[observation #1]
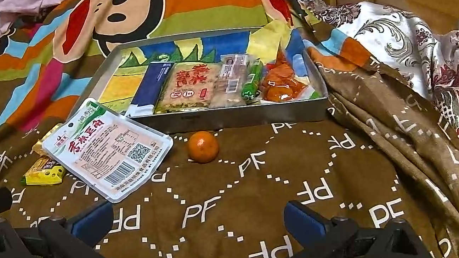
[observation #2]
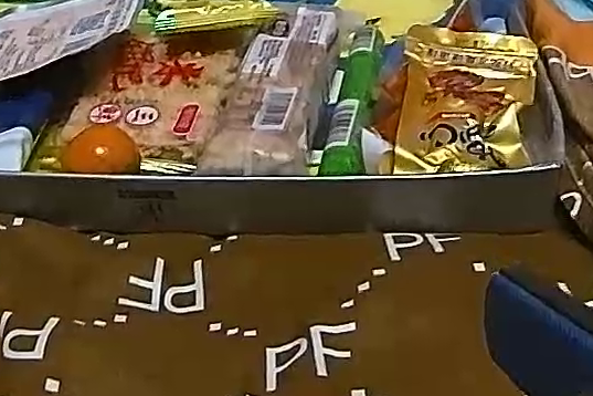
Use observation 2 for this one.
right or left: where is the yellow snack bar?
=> right
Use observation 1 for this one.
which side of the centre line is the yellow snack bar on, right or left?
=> left
